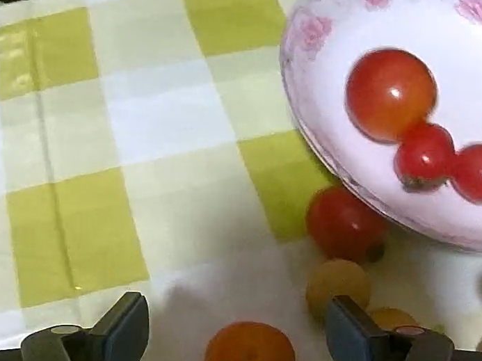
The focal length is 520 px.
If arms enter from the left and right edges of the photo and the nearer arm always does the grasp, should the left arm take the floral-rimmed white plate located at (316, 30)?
no
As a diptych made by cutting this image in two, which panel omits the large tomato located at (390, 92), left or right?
left
